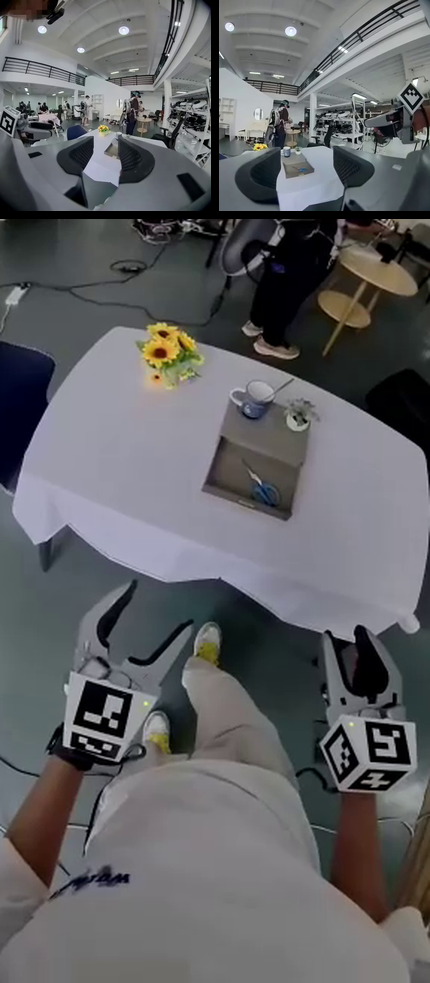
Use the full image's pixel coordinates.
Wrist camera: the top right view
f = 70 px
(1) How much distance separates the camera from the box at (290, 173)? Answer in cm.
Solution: 37.1 centimeters
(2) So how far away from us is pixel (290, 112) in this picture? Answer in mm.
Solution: 5935 millimeters
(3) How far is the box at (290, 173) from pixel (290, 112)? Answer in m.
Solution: 6.187 meters
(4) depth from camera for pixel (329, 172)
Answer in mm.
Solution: 492 millimeters
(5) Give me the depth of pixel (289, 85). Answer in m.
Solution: 5.285 meters
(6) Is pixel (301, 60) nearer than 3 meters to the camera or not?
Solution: nope
